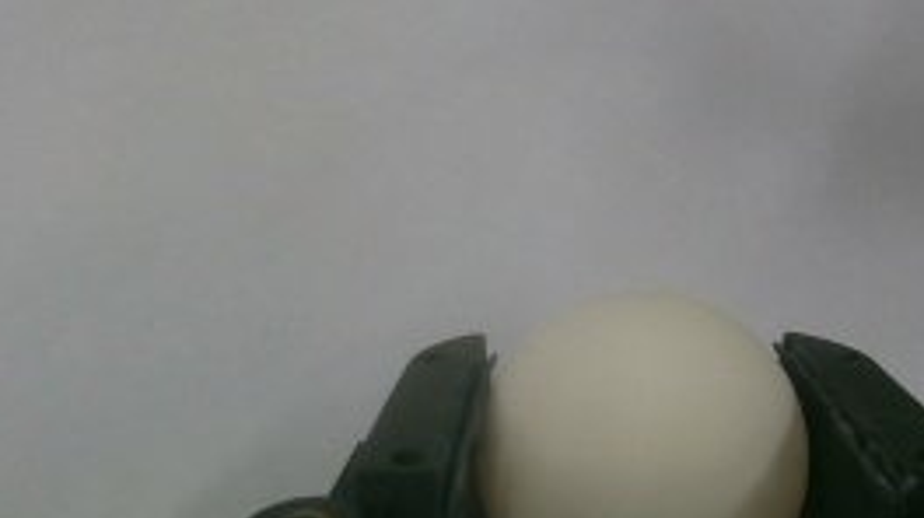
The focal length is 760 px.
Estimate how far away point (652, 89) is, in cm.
21.0
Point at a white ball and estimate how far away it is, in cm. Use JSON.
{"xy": [645, 432], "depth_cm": 6.9}
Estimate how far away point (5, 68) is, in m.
0.173
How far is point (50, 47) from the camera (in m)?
0.180
